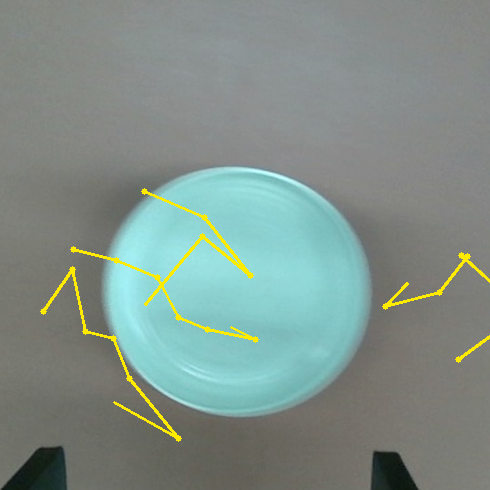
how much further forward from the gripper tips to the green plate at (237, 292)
25.8 cm
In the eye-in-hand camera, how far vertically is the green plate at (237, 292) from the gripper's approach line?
1.4 cm up
